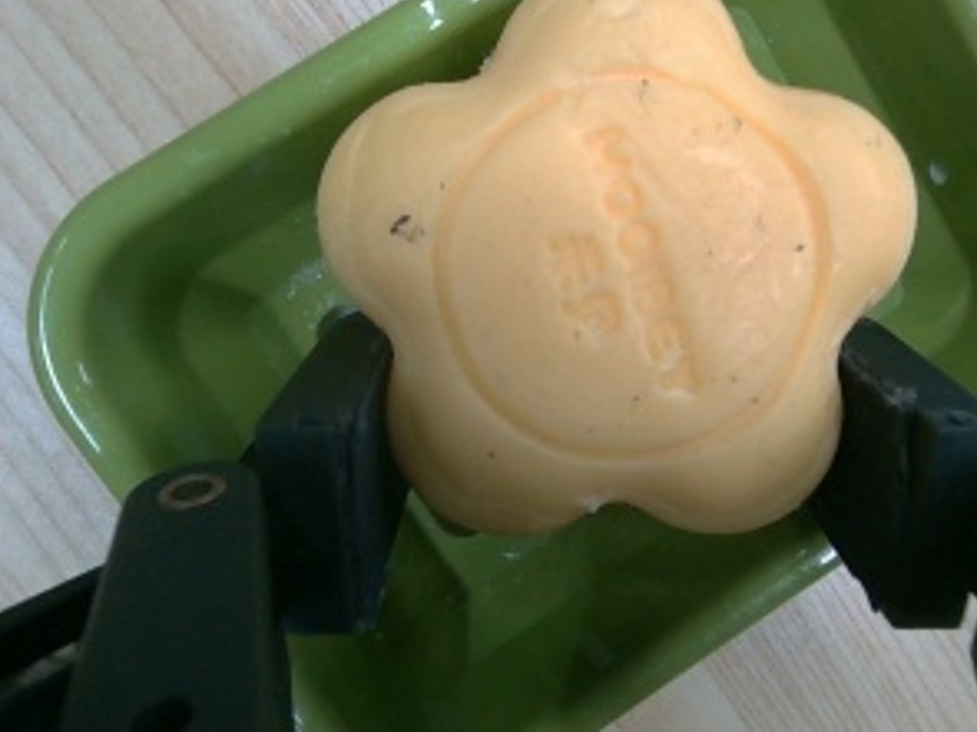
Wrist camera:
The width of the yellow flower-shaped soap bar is 5.1 cm.
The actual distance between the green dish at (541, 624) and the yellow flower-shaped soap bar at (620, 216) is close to 7.4 cm.
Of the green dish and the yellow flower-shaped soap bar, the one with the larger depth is the green dish.
